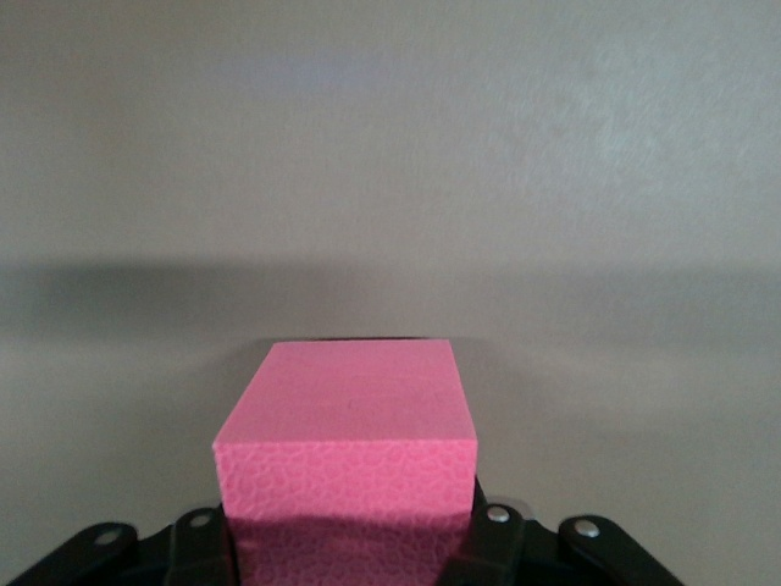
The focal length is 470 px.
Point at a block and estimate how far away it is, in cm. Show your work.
Position in the image: (345, 448)
Endpoints: (216, 462), (475, 462)
Size in pixels = 475 − 216 = 259 px
Actual size ≈ 5.8 cm
Distance = focal length × actual size / size in pixels = 470 × 5.8 / 259 = 10.5 cm
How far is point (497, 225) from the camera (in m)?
0.169
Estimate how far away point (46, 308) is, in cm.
17.3
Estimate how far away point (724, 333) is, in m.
0.176
